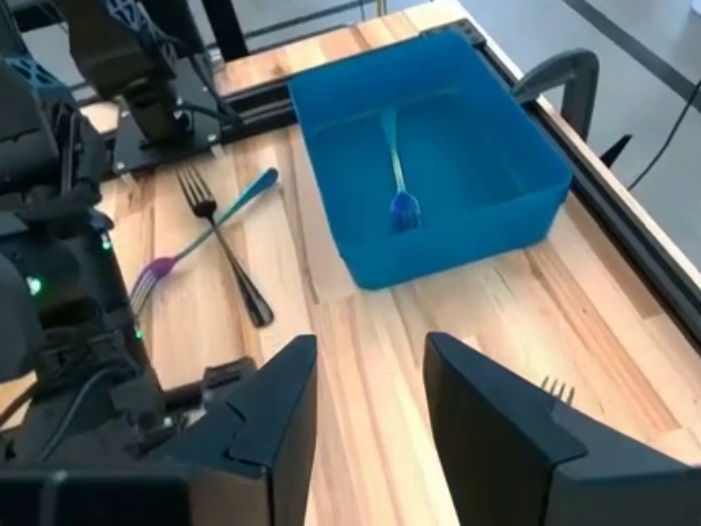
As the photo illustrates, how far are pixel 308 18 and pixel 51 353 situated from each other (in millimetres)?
2466

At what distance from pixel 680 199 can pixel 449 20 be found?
44.37 inches

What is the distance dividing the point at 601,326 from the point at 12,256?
0.376 meters

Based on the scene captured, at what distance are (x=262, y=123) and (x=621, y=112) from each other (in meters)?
1.551

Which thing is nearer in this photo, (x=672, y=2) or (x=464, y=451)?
(x=464, y=451)

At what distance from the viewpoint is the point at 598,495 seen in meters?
0.053

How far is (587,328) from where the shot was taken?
1.282 ft

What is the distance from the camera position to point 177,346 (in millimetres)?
439

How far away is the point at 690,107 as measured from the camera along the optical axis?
1720 mm

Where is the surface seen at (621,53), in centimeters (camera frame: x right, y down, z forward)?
(98.3, -76.2, 196.3)

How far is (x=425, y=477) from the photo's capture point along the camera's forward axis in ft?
1.125

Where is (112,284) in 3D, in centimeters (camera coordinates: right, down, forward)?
(-14.8, 1.3, 32.1)

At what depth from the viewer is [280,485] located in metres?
0.064

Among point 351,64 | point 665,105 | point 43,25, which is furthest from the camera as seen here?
point 665,105

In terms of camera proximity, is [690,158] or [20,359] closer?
[20,359]

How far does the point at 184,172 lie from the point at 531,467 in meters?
0.575

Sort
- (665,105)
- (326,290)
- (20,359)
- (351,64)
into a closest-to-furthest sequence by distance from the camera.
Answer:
(20,359) < (326,290) < (351,64) < (665,105)

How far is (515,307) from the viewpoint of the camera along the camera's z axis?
41.2 centimetres

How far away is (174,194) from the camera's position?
0.566 m

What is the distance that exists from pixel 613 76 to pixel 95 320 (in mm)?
2028

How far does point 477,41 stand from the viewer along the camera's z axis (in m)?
0.608

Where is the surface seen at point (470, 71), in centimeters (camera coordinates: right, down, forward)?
(11.9, -19.1, 53.4)

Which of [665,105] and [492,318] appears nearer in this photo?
[492,318]
